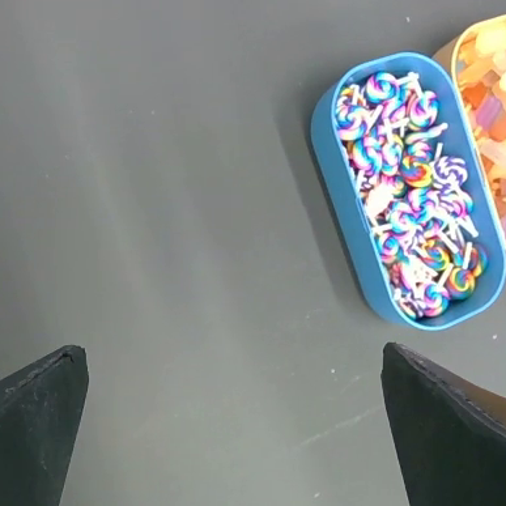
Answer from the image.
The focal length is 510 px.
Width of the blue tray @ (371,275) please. Roughly 11.0 cm
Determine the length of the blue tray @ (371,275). Roughly 19.2 cm
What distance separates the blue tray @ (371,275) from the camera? Roughly 35.4 cm
